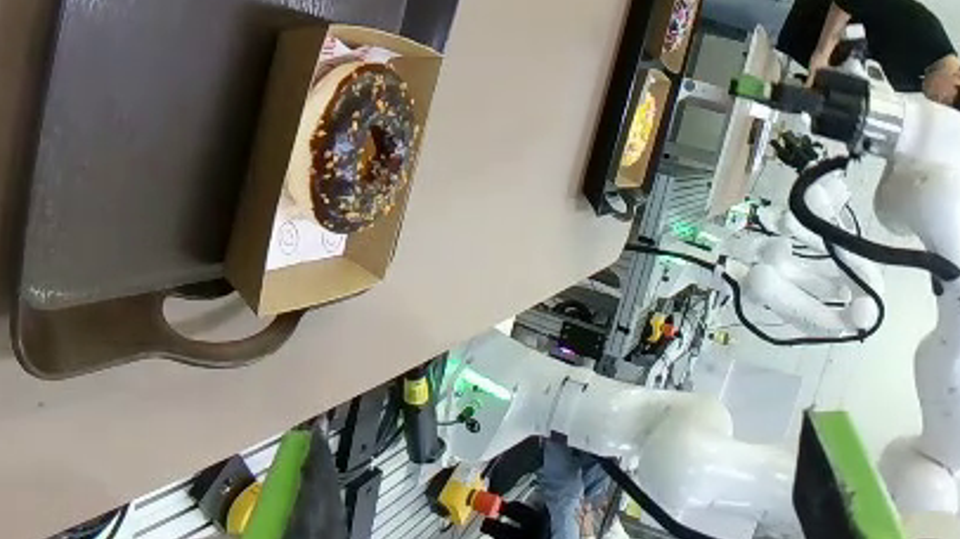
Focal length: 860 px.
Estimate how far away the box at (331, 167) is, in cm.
44.9
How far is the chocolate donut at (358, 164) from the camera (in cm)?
45.2
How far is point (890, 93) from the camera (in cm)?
104.7
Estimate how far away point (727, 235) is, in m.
3.299
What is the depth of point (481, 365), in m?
1.196
